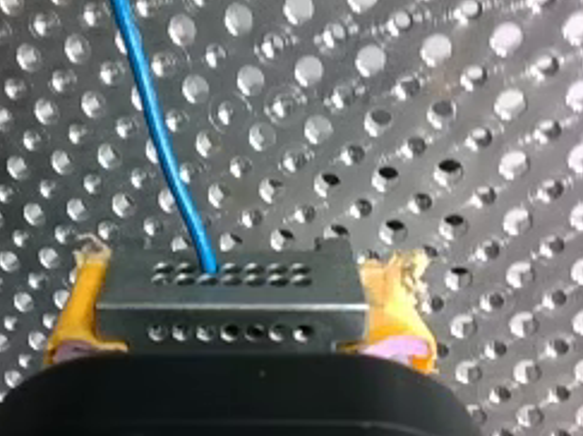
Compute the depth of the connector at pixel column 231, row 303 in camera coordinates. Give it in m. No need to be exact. Maybe 0.11 m.
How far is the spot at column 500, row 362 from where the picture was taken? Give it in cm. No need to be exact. I'd say 27 cm.
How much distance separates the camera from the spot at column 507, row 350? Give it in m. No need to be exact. Looks like 0.27 m.
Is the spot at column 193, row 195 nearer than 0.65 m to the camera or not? yep
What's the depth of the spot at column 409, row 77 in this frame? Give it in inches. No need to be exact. 9 in, roughly.
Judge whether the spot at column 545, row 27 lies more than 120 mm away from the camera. yep
